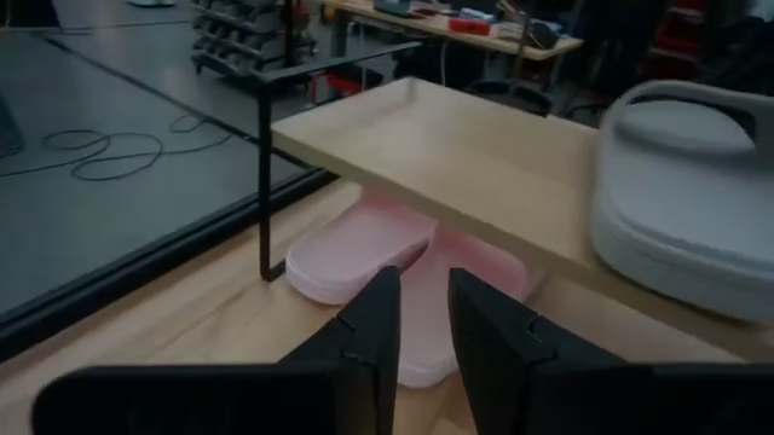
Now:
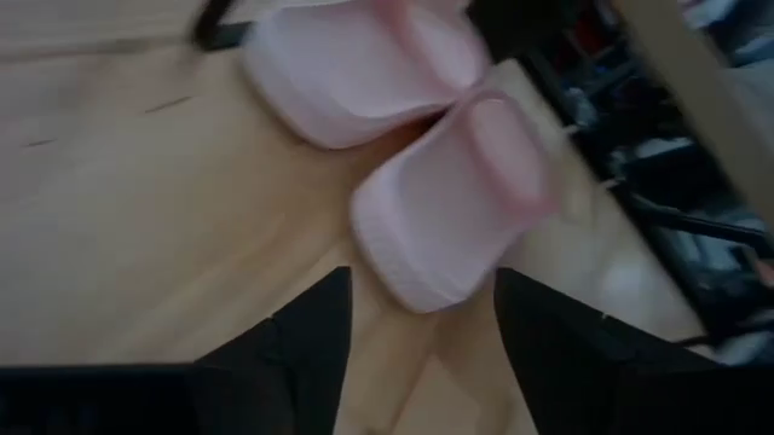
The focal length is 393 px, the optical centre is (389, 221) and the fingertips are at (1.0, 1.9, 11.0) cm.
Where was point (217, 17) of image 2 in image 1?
[267, 266]
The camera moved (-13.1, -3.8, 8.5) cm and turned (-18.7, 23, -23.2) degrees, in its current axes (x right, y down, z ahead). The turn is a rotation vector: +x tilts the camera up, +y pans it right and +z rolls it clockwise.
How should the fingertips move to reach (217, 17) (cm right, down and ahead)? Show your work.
Same point in image 1: (267, 266)
Lens distortion: small
With the camera's turn undone = (267, 266) rotated by (18.7, -23, 23.2) degrees = (68, 25)
Shift in x = 68 − 217 = -149 px
Pixels from centre = 68 − 389 = -321 px
Depth = (focal length × move right − pixels from centre × move ahead) ÷ shift = (393 × (-13.1) − (-321) × 8.5) ÷ (-149) = (-5148.3 − (-2728.5)) ÷ (-149) = -2419.8 ÷ (-149) = 16.2 cm
Right of the camera = (x − centre x) × depth ÷ focal length = (217 − 389) × 16.2 ÷ 393 = -7.1 cm
Down from the camera = (y − centre y) × depth ÷ focal length = (17 − 221) × 16.2 ÷ 393 = -8.4 cm
Offset = (right, down, depth) − fingertips = (-7.1, -8.4, 16.2) − (1.0, 1.9, 11.0) = (-8.1, -10.3, 5.2) cm
Between the fingers? no
